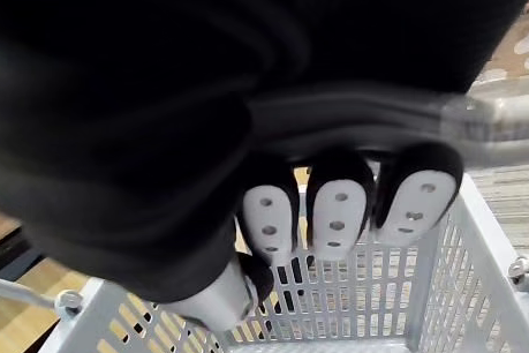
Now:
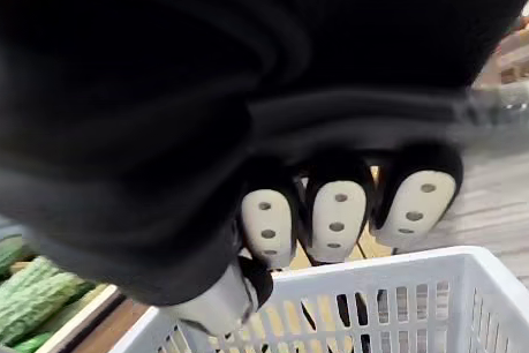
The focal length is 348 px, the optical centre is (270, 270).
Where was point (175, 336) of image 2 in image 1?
hidden
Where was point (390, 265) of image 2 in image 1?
hidden
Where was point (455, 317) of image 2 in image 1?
hidden
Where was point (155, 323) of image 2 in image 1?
hidden
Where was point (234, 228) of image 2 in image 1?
on the gripper
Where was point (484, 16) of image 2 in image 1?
on the gripper
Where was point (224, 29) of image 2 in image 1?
on the gripper
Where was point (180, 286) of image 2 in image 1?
on the gripper
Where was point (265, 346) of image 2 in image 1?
hidden
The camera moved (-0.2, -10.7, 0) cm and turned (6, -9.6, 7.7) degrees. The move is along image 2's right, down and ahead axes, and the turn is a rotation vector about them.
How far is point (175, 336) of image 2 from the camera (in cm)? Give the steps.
Same point in image 1: hidden, so can't triangulate
Depth by eye ≈ 28.7 cm
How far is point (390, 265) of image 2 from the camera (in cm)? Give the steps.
Same point in image 1: hidden, so can't triangulate
Depth by eye ≈ 26.1 cm
